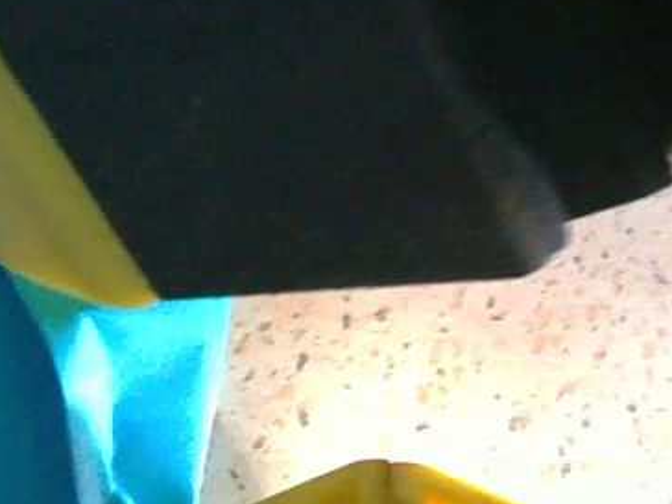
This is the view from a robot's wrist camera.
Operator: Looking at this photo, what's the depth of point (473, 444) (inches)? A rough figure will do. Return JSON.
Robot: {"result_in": 5}
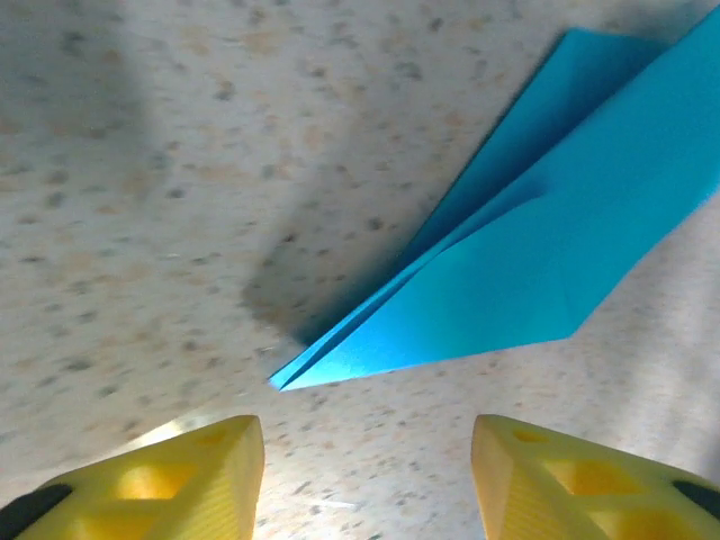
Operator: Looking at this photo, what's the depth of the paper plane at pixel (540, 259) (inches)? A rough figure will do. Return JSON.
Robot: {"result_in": 6}
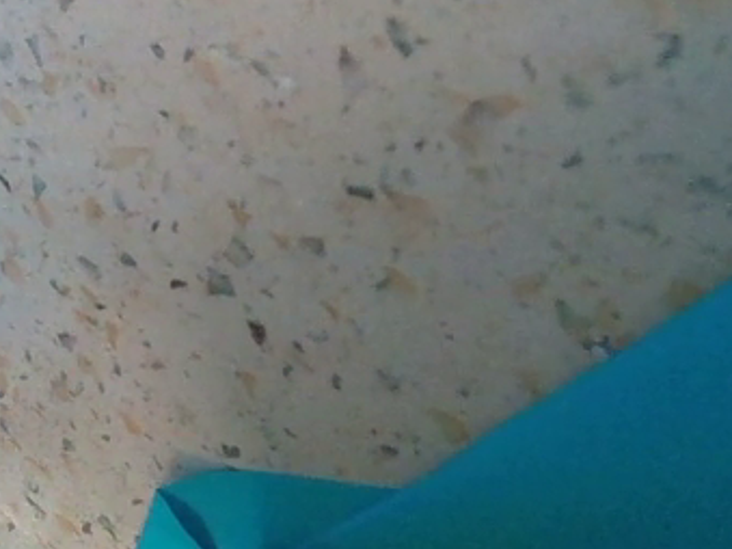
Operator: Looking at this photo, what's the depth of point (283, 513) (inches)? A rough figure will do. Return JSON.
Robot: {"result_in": 3}
